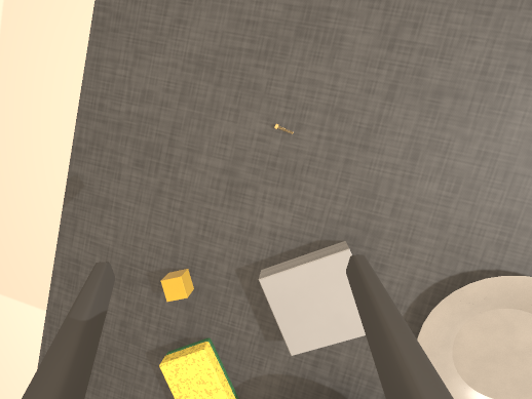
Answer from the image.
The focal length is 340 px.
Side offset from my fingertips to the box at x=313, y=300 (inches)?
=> 3.2 in right.
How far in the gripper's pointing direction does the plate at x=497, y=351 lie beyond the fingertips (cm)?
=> 6.4 cm.
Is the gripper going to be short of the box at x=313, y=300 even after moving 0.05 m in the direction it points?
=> Yes.
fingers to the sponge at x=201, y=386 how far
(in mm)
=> 291 mm.
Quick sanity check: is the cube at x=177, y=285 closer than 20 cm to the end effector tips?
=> No.
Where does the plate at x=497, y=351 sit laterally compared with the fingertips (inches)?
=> 9.7 in right.
